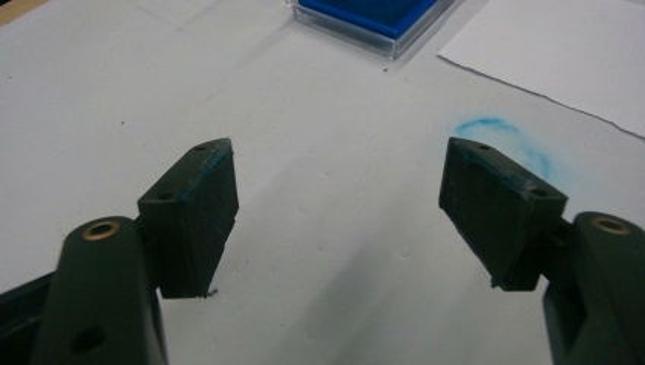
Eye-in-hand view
The actual distance between the spot at pixel <230, 298> and the spot at pixel <32, 210> is close to 5in.
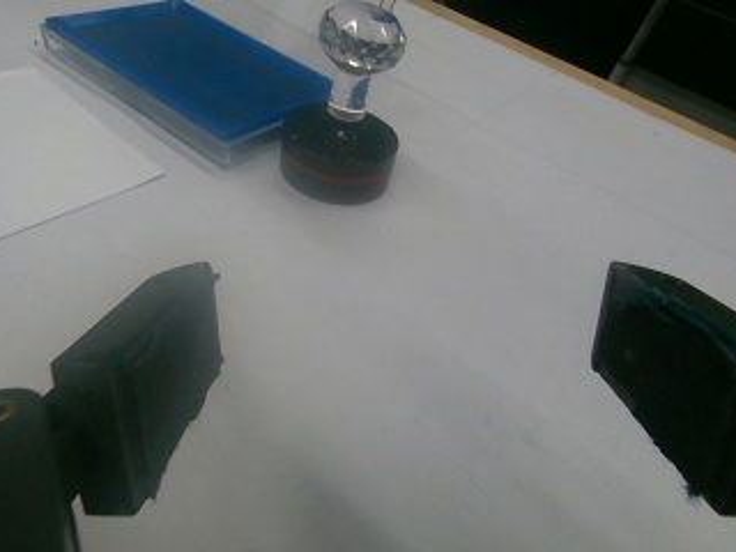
The actual distance between the spot at pixel <139, 67> and the spot at pixel <548, 157> is close to 9in.
